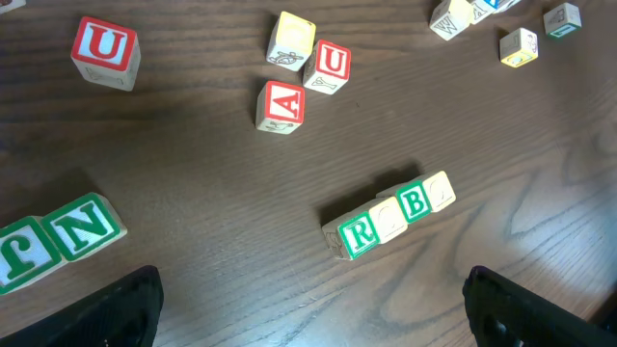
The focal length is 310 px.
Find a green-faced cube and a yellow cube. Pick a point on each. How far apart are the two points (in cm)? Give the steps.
Green-faced cube: at (84, 226), depth: about 17.4 cm
Yellow cube: at (519, 43), depth: about 36.8 cm
Difference in the image plane: about 41.7 cm
Depth difference = 36.8 - 17.4 = 19.4 cm
Distance = sqrt(difference in the image plane^2 + depth difference^2) = sqrt(41.7^2 + 19.4^2) = 46.0 cm
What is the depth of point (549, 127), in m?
0.410
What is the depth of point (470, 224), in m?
0.328
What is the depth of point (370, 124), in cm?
29.9
